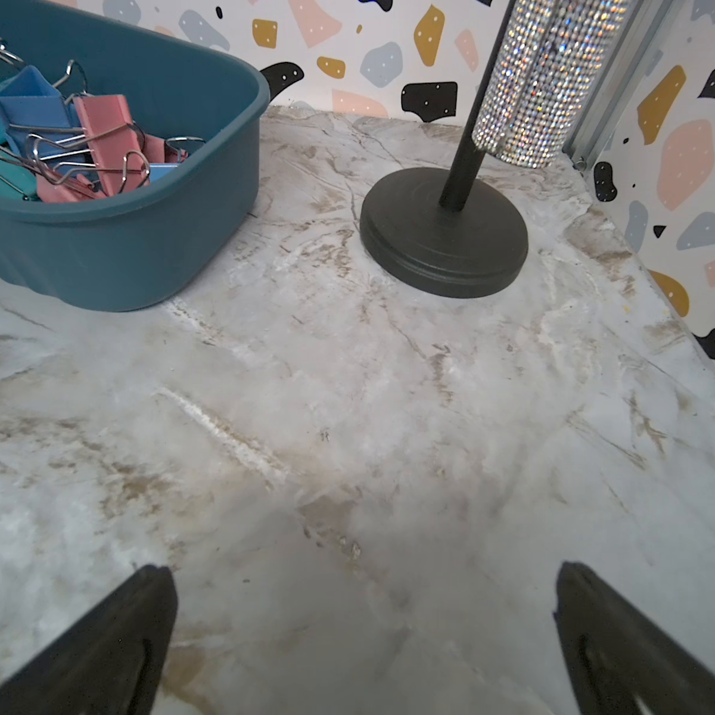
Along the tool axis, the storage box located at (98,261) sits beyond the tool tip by 10.3 cm.
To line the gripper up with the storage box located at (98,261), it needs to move 11.3 cm to the left.
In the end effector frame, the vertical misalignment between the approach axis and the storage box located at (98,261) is 4.5 cm up.
